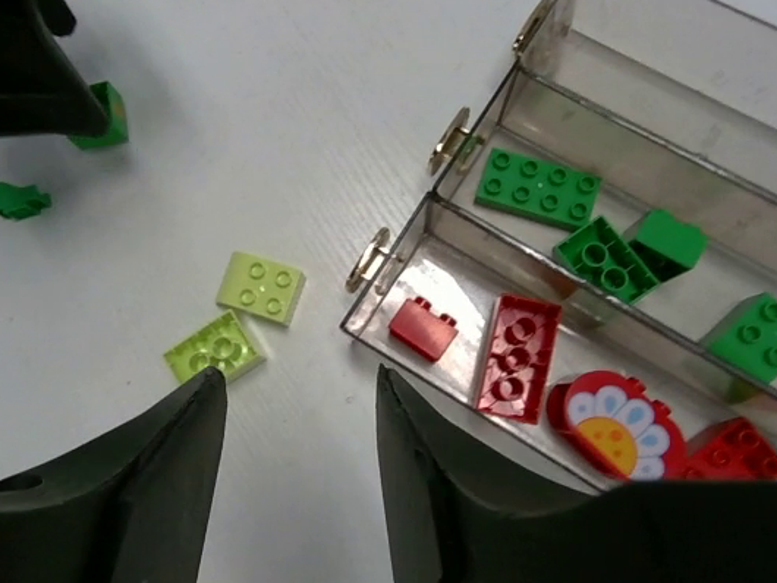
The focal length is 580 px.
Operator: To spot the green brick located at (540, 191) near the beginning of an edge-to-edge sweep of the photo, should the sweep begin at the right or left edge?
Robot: Right
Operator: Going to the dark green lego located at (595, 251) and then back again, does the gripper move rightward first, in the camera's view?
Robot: Yes
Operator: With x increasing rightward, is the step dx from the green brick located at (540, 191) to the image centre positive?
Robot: No
